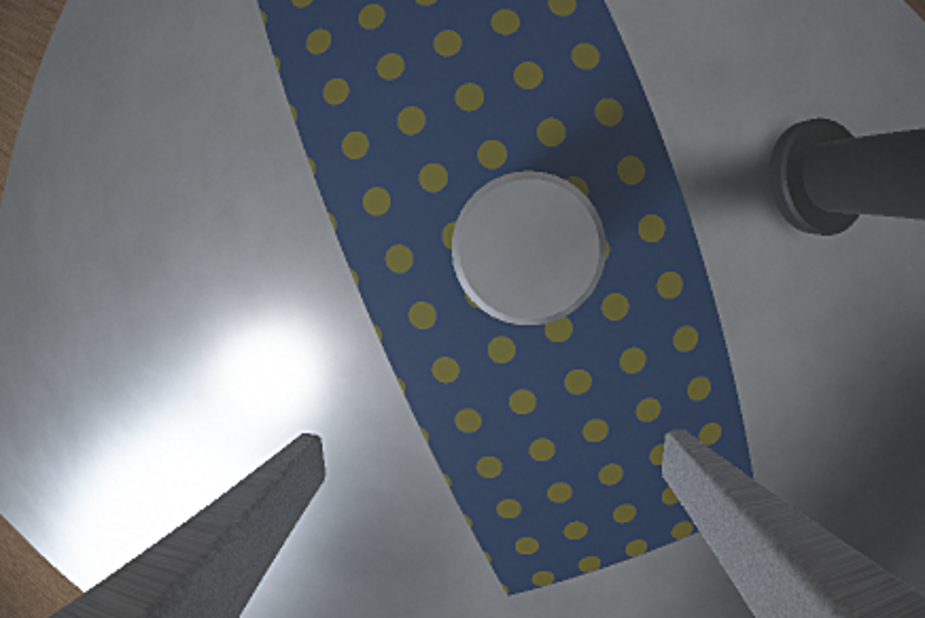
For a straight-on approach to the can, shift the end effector 0.017 m right and 0.058 m up.
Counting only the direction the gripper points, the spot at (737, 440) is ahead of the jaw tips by 0.214 m.
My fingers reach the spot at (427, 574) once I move 0.059 m left, 0.235 m down and 0.229 m forward.
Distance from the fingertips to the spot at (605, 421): 0.245 m.
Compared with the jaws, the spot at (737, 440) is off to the right.
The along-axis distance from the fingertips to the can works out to 0.100 m.
